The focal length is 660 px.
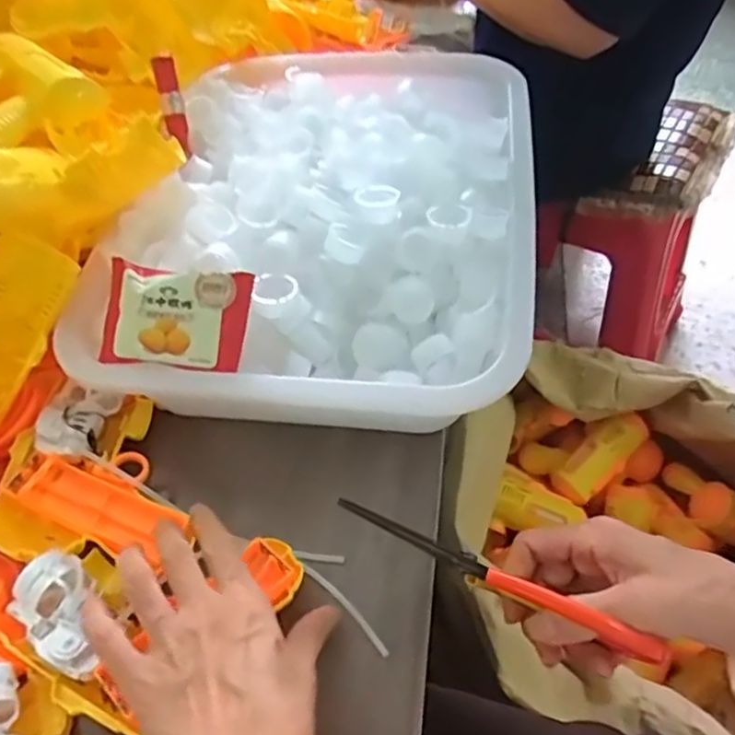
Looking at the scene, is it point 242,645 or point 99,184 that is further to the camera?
point 99,184

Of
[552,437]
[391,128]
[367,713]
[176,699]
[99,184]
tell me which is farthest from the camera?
[552,437]

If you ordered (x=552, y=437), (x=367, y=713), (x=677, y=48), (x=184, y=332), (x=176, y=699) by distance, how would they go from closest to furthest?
1. (x=176, y=699)
2. (x=367, y=713)
3. (x=184, y=332)
4. (x=677, y=48)
5. (x=552, y=437)

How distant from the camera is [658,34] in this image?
0.763 m

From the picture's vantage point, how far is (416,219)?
45.4 cm

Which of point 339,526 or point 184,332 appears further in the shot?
point 339,526

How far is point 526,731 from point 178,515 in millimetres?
320

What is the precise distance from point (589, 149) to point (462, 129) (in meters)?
0.478

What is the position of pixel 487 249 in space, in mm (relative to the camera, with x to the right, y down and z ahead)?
(80, -79, 444)

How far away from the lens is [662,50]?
78.7 centimetres

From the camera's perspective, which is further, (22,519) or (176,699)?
(22,519)

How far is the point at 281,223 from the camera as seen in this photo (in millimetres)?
462

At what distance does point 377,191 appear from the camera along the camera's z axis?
0.447 m

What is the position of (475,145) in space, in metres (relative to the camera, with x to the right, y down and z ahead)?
(0.082, -0.168, 0.504)

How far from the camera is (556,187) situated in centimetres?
97.3

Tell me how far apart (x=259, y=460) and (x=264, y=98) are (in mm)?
313

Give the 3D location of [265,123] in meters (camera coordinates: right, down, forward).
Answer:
(-0.081, -0.195, 0.531)

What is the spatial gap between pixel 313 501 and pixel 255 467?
0.046m

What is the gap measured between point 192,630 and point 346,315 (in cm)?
22.2

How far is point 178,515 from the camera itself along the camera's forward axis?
0.409m

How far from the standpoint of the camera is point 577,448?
2.982 feet

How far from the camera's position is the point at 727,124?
103.7 cm

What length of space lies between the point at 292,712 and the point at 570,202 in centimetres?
85.6
